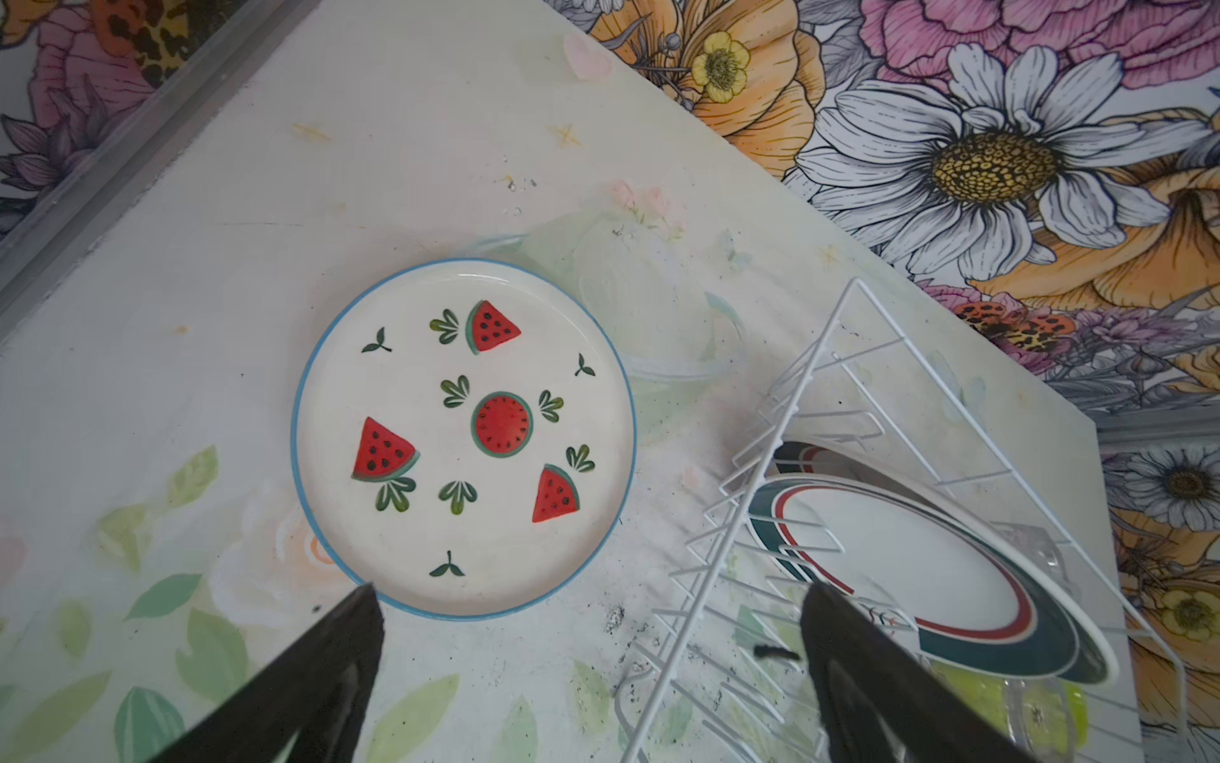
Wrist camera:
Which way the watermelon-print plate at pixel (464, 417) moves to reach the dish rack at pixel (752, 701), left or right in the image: right.
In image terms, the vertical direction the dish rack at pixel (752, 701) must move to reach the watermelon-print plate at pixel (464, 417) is up.
